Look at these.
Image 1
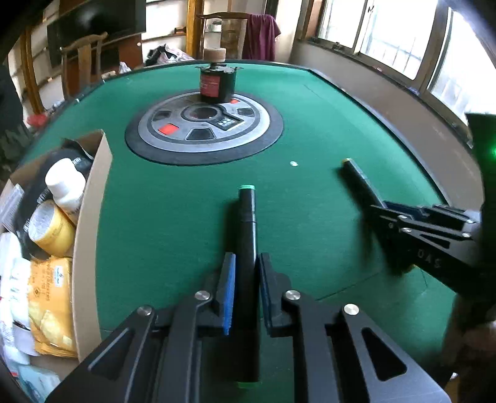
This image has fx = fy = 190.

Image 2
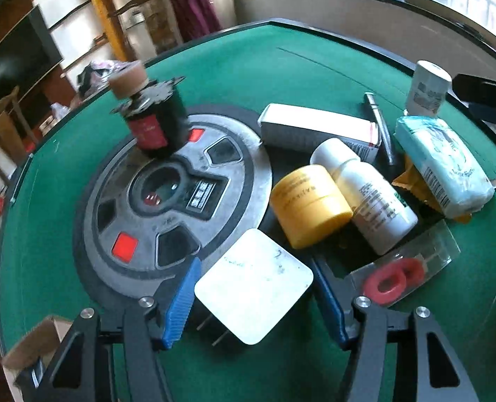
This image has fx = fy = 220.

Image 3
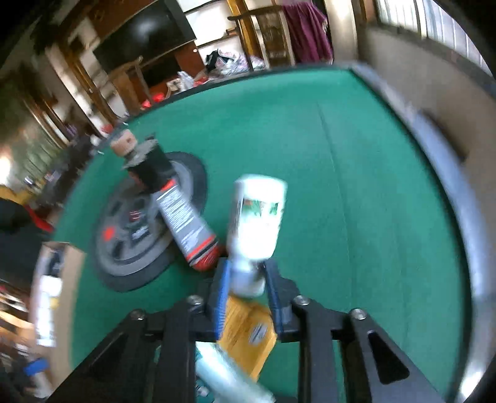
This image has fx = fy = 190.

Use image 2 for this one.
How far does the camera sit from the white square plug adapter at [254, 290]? 9.6 cm
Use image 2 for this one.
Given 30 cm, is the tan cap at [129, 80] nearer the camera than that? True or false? true
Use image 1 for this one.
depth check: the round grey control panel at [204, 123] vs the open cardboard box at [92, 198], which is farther the round grey control panel
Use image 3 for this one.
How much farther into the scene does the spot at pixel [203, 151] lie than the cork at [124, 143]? 8.0 cm
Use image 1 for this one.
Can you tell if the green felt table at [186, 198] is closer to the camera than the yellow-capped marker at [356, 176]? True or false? true
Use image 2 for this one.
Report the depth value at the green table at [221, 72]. 28.5 cm
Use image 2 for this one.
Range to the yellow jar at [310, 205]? 10.5 cm
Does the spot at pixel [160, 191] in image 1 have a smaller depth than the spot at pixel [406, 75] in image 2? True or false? true
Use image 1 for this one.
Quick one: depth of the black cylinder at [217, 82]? 23.7 cm
